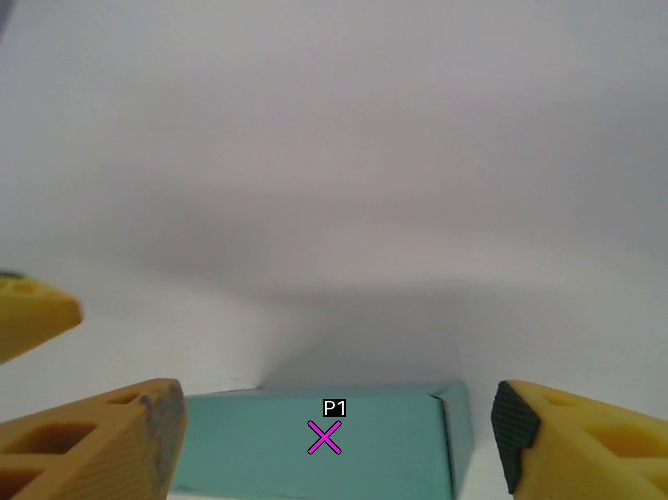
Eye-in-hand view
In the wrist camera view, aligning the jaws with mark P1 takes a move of 6 mm left and 74 mm down.
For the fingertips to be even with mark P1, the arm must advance 50 mm.
